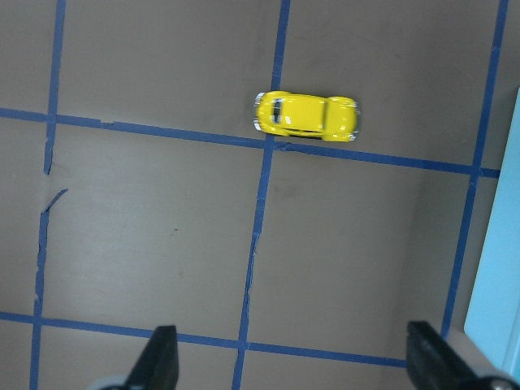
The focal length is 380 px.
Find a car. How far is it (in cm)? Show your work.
Location: (286, 114)
Endpoints: (256, 111), (358, 121)
Size in the image = √((358 − 256)² + (121 − 111)²) = 102 px
Actual size ≈ 11.3 cm
Distance from the camera = focal length × actual size / size in the image = 380 × 11.3 / 102 = 42.1 cm
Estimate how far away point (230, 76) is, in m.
0.422
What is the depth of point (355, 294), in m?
0.449
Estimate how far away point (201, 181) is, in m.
0.434
